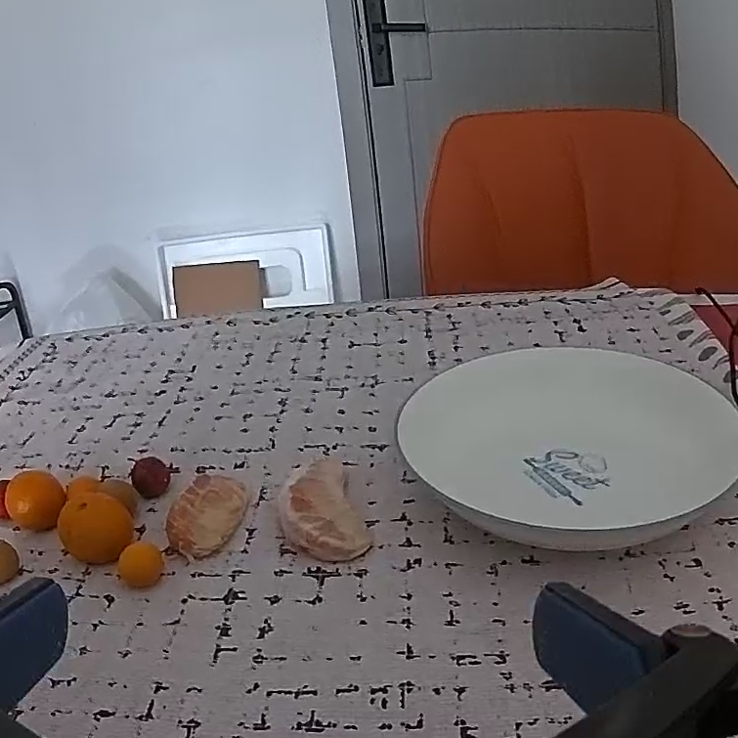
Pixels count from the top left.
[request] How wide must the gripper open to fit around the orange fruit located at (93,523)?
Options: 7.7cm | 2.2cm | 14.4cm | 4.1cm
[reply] 4.1cm
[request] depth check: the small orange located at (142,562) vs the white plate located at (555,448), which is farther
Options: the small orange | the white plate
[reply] the white plate
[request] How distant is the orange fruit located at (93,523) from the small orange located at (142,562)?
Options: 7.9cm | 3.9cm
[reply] 3.9cm
